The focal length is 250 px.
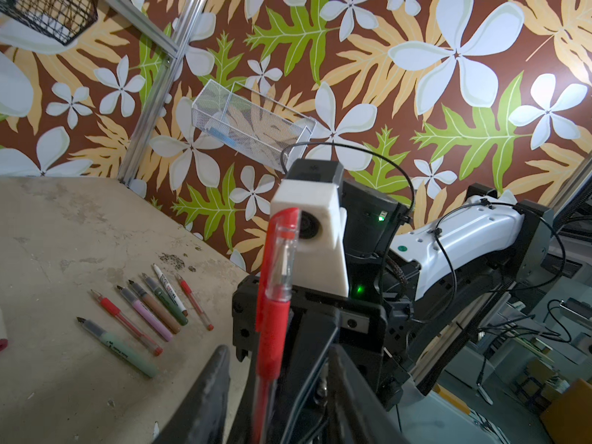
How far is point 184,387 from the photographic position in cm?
31.8

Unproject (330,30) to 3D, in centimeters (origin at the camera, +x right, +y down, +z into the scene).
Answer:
(8.2, -44.5, 62.2)

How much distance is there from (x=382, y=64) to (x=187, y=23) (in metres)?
0.530

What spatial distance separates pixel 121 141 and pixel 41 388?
25.05 inches

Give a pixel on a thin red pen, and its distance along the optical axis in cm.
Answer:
(271,334), 9.0 cm

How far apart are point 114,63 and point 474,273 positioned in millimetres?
815

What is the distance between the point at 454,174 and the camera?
62.9 centimetres

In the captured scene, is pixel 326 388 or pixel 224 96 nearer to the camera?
pixel 326 388

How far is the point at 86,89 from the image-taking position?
1.715 feet

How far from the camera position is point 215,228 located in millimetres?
746

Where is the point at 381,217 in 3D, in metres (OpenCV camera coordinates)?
(0.071, -0.003, 0.214)

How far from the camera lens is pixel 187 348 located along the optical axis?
36.7 cm

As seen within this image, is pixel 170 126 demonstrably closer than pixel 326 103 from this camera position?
No

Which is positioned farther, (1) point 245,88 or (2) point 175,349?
(1) point 245,88

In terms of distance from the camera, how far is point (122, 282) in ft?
1.299

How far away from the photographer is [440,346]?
2.119 feet

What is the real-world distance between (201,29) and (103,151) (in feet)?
1.368

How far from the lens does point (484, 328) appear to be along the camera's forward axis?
2.088ft
